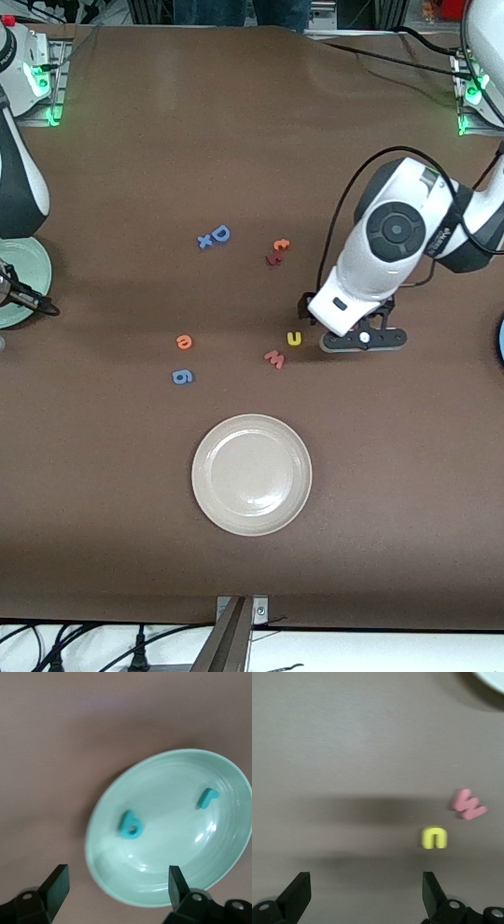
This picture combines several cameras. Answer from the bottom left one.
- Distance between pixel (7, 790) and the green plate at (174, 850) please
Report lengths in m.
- approx 0.199 metres
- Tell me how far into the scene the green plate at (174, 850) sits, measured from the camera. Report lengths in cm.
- 25.6 centimetres, roughly.
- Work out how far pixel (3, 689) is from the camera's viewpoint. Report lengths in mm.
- 167 millimetres.
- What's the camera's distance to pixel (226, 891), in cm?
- Approximately 31.0 centimetres.
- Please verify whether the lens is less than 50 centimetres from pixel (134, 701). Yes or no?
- yes
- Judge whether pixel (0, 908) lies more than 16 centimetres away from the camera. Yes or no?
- no
